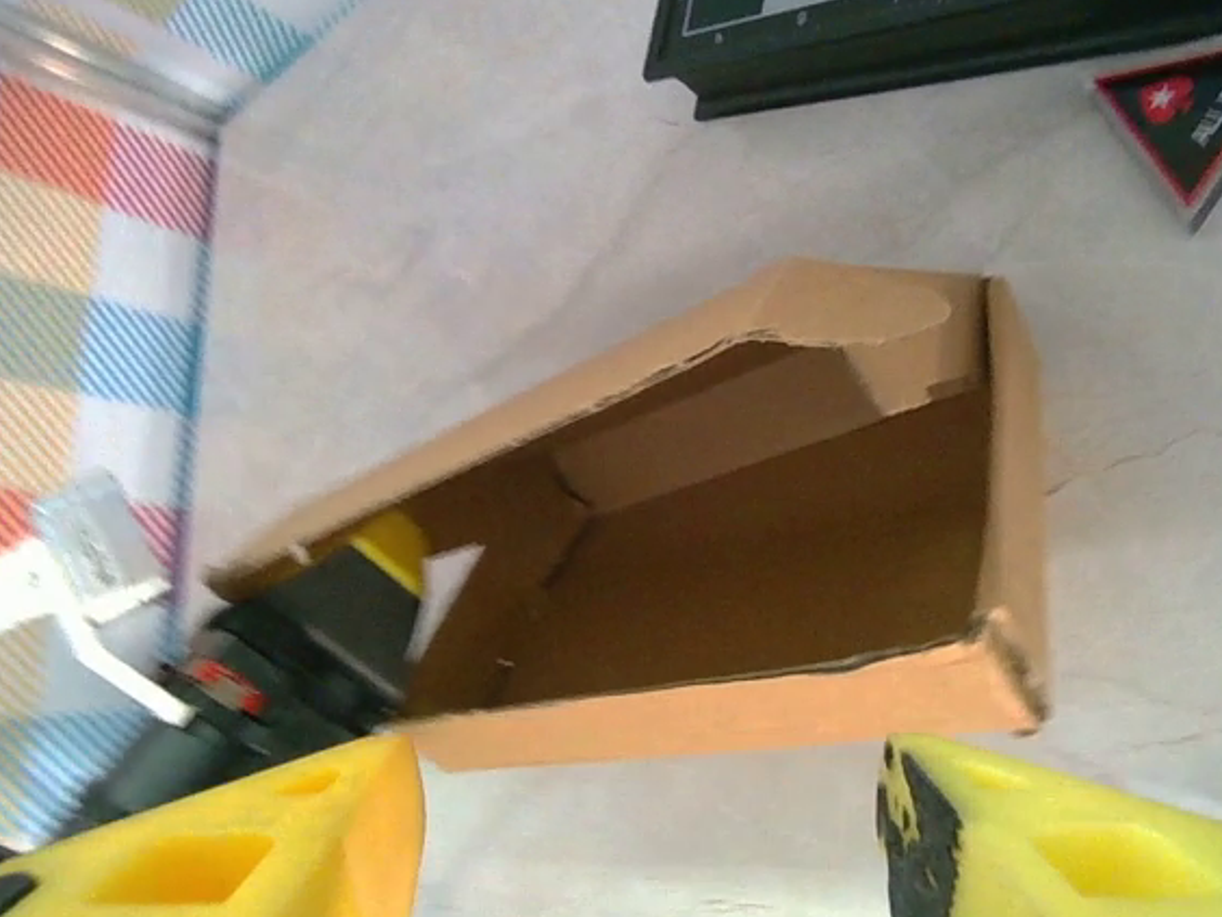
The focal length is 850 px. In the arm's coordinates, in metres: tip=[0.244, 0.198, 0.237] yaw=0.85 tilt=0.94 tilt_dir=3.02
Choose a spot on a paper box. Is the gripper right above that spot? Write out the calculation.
Paper box: pixel (757, 525)
Going straight down, the gripper lands at: (1000, 731)
Error right in the picture ≈ -0.101 m
Error up in the picture ≈ 0.071 m
Picture right, in the arm's axes = (cos(yaw), sin(yaw)) = (cos(0.85), sin(0.85)) = (0.660, 0.751)
Picture up, in the arm's axes = (-sin(yaw), cos(yaw)) = (-0.751, 0.660)
Move = error right × picture right + error up × picture up = -0.101 × (0.660, 0.751) + 0.071 × (-0.751, 0.660) = (-0.120, -0.029) m
New position = tip + move = (0.244, 0.198) + (-0.120, -0.029) = (0.124, 0.169) m
Distance to move = √((-0.120)² + (-0.029)²) = 0.123 m
Lined up (within 0.02 m)? 0.123 ≥ 0.02, so no
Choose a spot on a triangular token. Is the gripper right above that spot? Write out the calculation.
Triangular token: pixel (1194, 109)
Going straight down, the gripper lands at: (1000, 731)
Error right in the picture ≈ 0.059 m
Error up in the picture ≈ 0.185 m
Picture right, in the arm's axes = (cos(yaw), sin(yaw)) = (cos(0.85), sin(0.85)) = (0.660, 0.751)
Picture up, in the arm's axes = (-sin(yaw), cos(yaw)) = (-0.751, 0.660)
Move = error right × picture right + error up × picture up = 0.059 × (0.660, 0.751) + 0.185 × (-0.751, 0.660) = (-0.100, 0.166) m
New position = tip + move = (0.244, 0.198) + (-0.100, 0.166) = (0.144, 0.364) m
Distance to move = √((-0.100)² + 0.166²) = 0.194 m
Lined up (within 0.02 m)? 0.194 ≥ 0.02, so no
